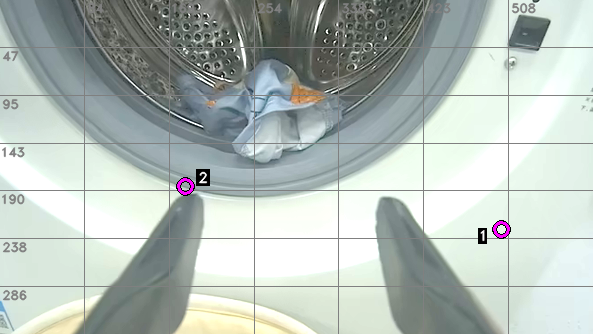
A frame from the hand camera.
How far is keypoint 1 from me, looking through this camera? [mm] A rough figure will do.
375mm
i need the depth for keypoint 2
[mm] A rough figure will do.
392mm
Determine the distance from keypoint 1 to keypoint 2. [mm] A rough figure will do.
277mm
